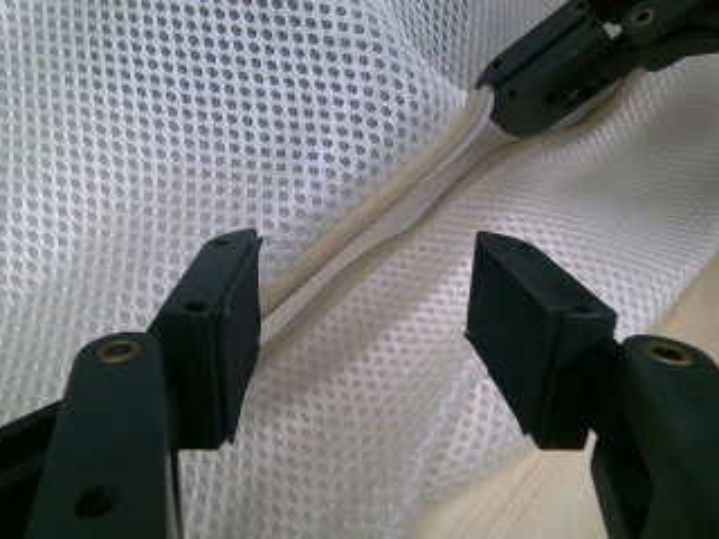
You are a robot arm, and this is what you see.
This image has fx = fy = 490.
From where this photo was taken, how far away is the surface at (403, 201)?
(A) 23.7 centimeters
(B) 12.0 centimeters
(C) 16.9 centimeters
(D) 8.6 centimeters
C
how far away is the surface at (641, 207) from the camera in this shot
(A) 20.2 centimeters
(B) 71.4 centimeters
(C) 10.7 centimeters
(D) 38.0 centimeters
A
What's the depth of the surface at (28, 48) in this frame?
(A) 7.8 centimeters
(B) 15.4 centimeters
B
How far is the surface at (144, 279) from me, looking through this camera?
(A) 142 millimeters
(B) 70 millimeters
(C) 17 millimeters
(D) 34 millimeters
A
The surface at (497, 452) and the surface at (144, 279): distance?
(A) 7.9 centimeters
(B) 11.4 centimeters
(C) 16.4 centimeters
B
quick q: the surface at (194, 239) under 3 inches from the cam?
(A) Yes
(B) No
B
